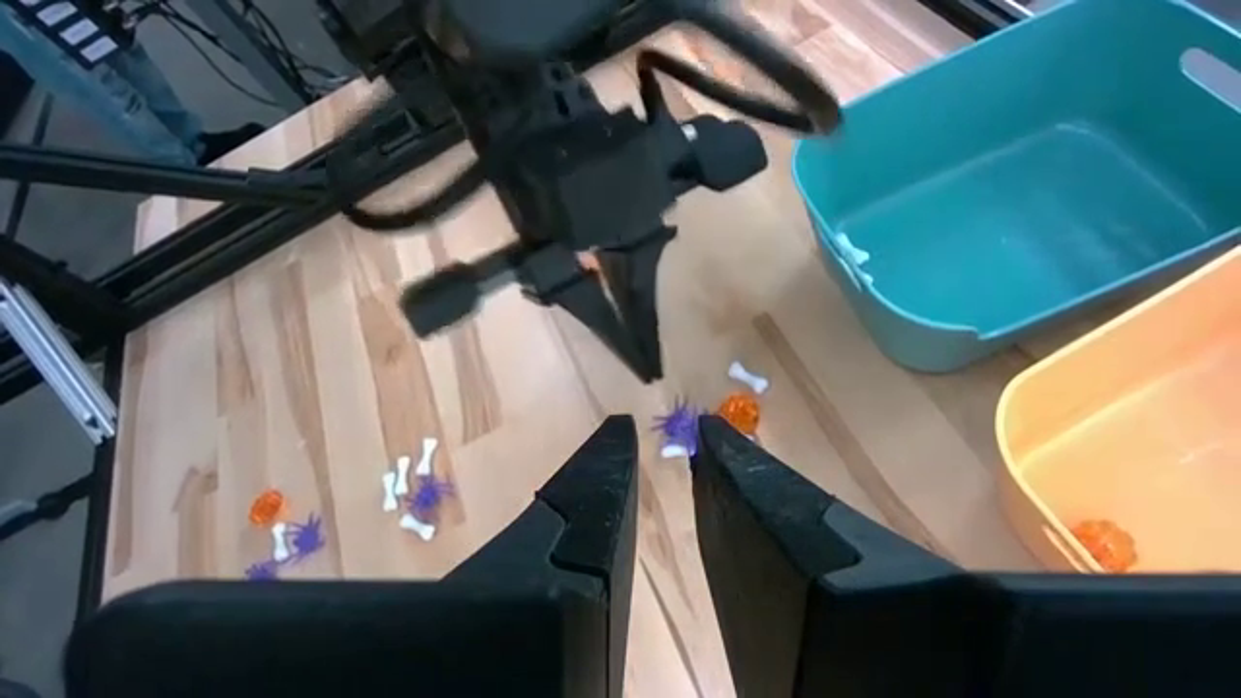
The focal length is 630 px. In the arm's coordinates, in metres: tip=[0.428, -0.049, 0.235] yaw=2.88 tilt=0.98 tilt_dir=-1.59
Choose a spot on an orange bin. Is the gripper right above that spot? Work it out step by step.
Orange bin: pixel (1117, 417)
Spot straight below the gripper: (808, 641)
Gap right in the picture ≈ 0.157 m
Gap up in the picture ≈ 0.088 m
Picture right, in the arm's axes = (cos(yaw), sin(yaw)) = (cos(2.88), sin(2.88)) = (-0.966, 0.259)
Picture up, in the arm's axes = (-sin(yaw), cos(yaw)) = (-0.259, -0.966)
Move = gap right × picture right + gap up × picture up = 0.157 × (-0.966, 0.259) + 0.088 × (-0.259, -0.966) = (-0.174, -0.044) m
Goal = tip + move = (0.428, -0.049) + (-0.174, -0.044) = (0.254, -0.093) m
Length of the move = √((-0.174)² + (-0.044)²) = 0.179 m
Lined up (within 0.02 m)? 0.179 ≥ 0.02, so no
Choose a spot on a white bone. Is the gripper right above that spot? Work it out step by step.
White bone: pixel (739, 375)
Spot straight below the gripper: (808, 641)
Gap right in the picture ≈ -0.016 m
Gap up in the picture ≈ 0.142 m
Picture right, in the arm's axes = (cos(yaw), sin(yaw)) = (cos(2.88), sin(2.88)) = (-0.966, 0.259)
Picture up, in the arm's axes = (-sin(yaw), cos(yaw)) = (-0.259, -0.966)
Move = gap right × picture right + gap up × picture up = -0.016 × (-0.966, 0.259) + 0.142 × (-0.259, -0.966) = (-0.021, -0.141) m
Goal = tip + move = (0.428, -0.049) + (-0.021, -0.141) = (0.407, -0.190) m
Length of the move = √((-0.021)² + (-0.141)²) = 0.143 m
Lined up (within 0.02 m)? 0.143 ≥ 0.02, so no
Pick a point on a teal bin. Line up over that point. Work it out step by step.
Teal bin: pixel (1018, 183)
Spot straight below the gripper: (808, 641)
Gap right in the picture ≈ 0.160 m
Gap up in the picture ≈ 0.237 m
Picture right, in the arm's axes = (cos(yaw), sin(yaw)) = (cos(2.88), sin(2.88)) = (-0.966, 0.259)
Picture up, in the arm's axes = (-sin(yaw), cos(yaw)) = (-0.259, -0.966)
Move = gap right × picture right + gap up × picture up = 0.160 × (-0.966, 0.259) + 0.237 × (-0.259, -0.966) = (-0.216, -0.188) m
Goal = tip + move = (0.428, -0.049) + (-0.216, -0.188) = (0.212, -0.237) m
Length of the move = √((-0.216)² + (-0.188)²) = 0.286 m
Already lined up (within 0.02 m)? 0.286 ≥ 0.02, so no
